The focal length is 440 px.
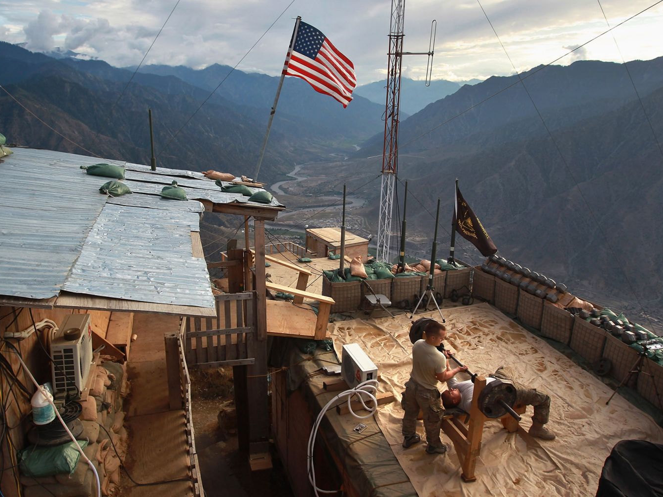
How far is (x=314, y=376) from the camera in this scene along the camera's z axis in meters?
8.48

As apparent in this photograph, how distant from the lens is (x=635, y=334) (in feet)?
27.9

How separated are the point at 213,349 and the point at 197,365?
1.50 ft

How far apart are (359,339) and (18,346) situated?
682 cm

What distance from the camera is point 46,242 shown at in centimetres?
481

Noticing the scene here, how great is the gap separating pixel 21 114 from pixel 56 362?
3371 inches

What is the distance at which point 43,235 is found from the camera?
5012mm

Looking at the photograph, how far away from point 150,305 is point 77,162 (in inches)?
320

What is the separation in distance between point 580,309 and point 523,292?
145 centimetres

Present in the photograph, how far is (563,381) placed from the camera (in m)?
8.61

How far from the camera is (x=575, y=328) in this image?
9.57 metres

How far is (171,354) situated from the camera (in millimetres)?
7556

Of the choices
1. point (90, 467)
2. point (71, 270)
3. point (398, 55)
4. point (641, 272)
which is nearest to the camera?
point (71, 270)

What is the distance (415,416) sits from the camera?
21.2 ft

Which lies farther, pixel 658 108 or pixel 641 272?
pixel 658 108

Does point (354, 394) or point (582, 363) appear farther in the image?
point (582, 363)

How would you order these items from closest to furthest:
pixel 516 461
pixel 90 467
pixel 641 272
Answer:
pixel 90 467, pixel 516 461, pixel 641 272

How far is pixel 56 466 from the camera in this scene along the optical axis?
4.69 m

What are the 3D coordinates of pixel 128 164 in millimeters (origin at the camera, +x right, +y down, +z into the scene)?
(-5657, -2337, 12277)

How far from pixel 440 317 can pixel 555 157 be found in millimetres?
76577

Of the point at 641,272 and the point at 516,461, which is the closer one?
the point at 516,461

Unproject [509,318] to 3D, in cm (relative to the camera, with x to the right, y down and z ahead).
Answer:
(458, 181, 1137)

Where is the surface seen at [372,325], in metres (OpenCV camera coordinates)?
(1.00, 1.89, 10.90)
